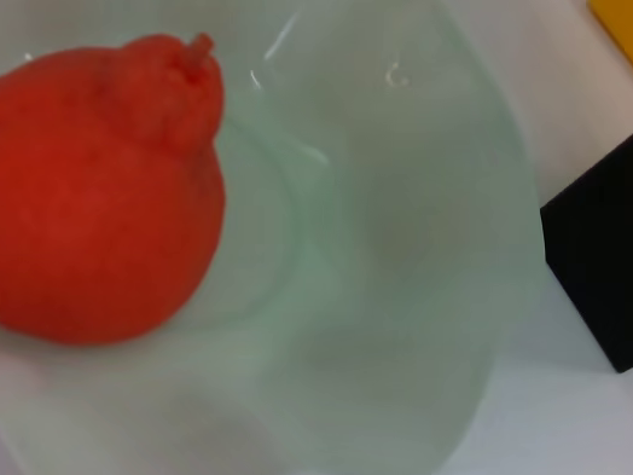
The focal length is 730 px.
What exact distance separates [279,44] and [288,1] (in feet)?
0.053

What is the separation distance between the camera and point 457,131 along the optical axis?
0.870 ft

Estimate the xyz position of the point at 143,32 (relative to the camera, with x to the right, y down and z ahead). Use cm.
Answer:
(-6.5, -7.7, 27.5)

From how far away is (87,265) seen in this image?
18.0cm

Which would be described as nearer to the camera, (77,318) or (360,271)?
(77,318)

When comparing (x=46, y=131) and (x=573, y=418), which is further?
(x=573, y=418)

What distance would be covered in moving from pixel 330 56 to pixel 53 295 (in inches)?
6.02

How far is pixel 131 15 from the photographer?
270 mm

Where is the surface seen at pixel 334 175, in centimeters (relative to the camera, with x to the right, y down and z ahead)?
(0.7, -2.4, 28.2)

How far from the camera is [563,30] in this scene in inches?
15.63

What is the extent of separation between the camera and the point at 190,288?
0.688ft

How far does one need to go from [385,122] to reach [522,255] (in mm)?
80

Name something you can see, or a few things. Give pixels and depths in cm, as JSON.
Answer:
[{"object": "plate", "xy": [412, 237], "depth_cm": 26.7}]

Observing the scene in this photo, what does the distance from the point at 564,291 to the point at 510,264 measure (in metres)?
0.080

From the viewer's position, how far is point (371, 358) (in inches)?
9.14

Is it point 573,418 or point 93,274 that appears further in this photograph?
point 573,418

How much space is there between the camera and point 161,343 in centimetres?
22.2

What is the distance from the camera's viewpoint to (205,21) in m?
0.283
